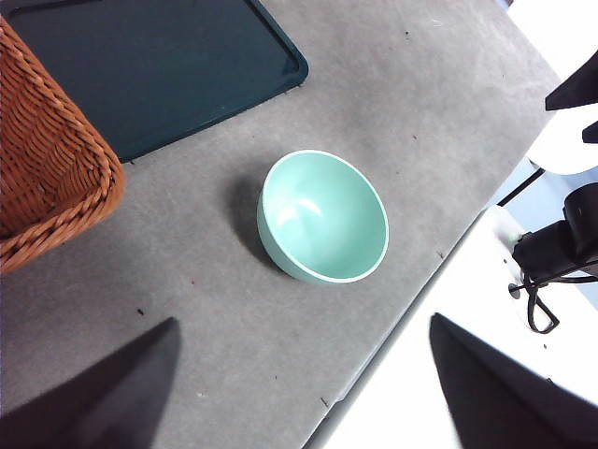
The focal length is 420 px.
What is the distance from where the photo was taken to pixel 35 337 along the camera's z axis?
0.881 feet

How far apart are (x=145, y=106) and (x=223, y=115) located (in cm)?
7.1

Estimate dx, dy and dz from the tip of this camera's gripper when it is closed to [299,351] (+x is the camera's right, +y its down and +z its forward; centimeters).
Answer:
(-0.6, 7.4, 22.7)

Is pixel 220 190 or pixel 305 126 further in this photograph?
pixel 305 126

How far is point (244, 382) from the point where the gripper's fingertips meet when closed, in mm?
220

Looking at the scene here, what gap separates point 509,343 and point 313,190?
0.280 meters

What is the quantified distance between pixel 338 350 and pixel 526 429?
0.983ft

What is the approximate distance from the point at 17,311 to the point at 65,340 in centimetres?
3.4

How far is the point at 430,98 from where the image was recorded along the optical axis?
59.5 centimetres

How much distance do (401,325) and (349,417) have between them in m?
0.107

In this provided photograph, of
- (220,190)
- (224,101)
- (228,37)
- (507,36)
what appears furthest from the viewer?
(507,36)

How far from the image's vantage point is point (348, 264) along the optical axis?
367 mm

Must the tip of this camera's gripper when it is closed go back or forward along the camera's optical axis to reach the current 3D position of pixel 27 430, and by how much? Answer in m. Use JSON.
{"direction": "back", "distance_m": 0.053}

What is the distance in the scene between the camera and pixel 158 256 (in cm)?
32.6

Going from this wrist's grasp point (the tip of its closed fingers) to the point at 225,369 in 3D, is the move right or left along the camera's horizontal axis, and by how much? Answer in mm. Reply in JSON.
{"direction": "left", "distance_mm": 61}

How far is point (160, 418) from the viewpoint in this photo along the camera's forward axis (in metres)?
0.107

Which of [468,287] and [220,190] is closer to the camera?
[220,190]

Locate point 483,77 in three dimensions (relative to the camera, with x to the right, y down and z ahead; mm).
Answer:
(290, -242, 697)

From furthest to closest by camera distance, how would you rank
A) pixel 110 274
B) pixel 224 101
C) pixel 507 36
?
pixel 507 36 > pixel 224 101 > pixel 110 274

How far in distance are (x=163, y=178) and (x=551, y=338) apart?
1.547 feet

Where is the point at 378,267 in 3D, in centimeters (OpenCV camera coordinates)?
(7.4, 4.3, 42.9)

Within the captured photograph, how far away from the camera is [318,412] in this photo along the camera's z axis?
0.336m

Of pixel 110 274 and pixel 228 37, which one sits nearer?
pixel 110 274

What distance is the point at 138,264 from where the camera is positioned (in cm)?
31.7

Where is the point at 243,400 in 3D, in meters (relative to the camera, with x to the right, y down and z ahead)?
(-0.046, 0.129, 0.313)

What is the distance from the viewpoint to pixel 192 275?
333 millimetres

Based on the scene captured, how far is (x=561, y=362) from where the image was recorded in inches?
19.62
